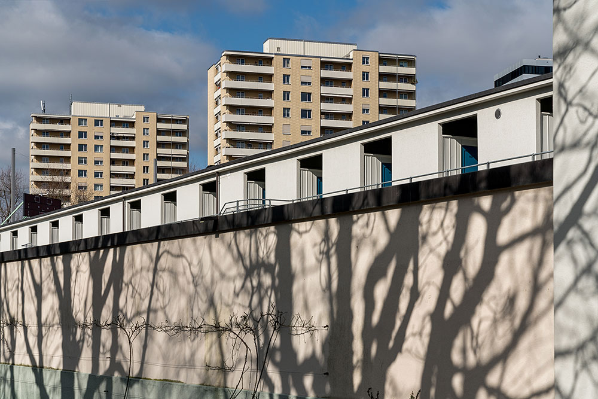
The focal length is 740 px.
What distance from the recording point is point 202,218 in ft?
41.6

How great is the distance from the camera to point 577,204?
5.28 m

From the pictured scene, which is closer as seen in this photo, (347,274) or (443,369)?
(443,369)

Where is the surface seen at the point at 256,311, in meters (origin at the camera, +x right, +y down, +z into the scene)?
(-0.64, 1.67, 11.05)

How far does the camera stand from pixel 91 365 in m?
15.2

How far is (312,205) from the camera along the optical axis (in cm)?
1009

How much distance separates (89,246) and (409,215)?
8996 millimetres

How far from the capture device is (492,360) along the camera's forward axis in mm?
7363

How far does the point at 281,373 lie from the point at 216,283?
7.26 feet

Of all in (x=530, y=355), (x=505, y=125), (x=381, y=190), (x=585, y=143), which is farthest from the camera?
(x=505, y=125)

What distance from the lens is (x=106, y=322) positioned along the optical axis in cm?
1483

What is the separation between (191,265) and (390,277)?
4.79 m

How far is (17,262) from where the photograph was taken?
63.1ft

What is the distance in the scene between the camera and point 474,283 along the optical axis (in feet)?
25.2

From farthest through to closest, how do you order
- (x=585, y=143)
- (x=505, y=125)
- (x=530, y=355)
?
(x=505, y=125), (x=530, y=355), (x=585, y=143)

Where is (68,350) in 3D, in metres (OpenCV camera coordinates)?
(-5.02, 3.28, 16.17)

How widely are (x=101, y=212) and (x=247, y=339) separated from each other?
20.6 meters

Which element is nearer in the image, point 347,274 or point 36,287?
point 347,274

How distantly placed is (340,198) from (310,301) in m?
1.52

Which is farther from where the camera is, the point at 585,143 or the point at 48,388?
the point at 48,388

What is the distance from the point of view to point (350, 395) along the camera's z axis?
9242 mm

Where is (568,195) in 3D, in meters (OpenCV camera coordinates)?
(1.95, -0.03, 5.36)

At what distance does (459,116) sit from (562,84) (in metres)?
10.1
